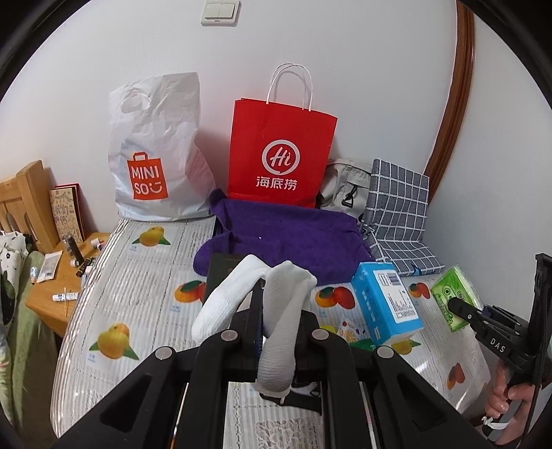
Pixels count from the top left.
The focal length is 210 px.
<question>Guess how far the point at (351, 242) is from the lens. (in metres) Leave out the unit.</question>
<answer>0.488</answer>
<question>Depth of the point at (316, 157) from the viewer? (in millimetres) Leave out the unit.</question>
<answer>460</answer>
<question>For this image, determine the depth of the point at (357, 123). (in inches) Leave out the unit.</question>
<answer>20.6</answer>
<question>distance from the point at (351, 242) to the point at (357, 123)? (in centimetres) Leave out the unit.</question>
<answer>36.0</answer>
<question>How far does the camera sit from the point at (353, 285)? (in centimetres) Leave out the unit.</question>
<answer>39.9</answer>
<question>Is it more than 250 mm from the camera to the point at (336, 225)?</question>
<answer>Yes</answer>
